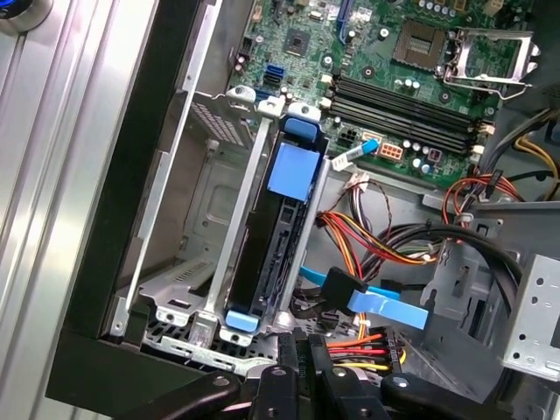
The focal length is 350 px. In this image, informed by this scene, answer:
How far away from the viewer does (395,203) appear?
33.3 centimetres

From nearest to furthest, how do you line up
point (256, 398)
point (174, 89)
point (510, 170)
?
point (256, 398), point (174, 89), point (510, 170)

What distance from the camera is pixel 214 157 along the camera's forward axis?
337 mm

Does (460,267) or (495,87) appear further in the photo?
(495,87)

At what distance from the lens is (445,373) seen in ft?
0.89

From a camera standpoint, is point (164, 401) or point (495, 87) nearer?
point (164, 401)

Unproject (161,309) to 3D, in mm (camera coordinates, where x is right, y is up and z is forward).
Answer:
(-63, -50, 182)

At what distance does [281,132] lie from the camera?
0.610ft

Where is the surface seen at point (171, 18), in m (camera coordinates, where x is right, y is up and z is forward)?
(-0.053, 0.095, 0.166)

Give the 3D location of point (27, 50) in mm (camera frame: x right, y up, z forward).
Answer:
(-249, 162, 337)

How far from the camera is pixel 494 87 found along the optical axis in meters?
0.31

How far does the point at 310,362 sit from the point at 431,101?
0.28 metres

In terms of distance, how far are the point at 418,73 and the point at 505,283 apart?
8.00 inches

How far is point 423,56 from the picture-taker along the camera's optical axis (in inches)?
12.55

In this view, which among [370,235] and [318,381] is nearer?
[318,381]

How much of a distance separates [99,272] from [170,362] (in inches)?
2.19

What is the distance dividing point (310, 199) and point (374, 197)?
0.16 meters

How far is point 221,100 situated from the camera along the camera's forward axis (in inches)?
7.37

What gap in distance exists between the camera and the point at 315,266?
335 millimetres

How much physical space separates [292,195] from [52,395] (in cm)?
15.5

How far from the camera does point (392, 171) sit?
0.33 metres

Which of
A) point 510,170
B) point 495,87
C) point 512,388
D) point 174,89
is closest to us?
point 174,89

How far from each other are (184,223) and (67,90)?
180 millimetres
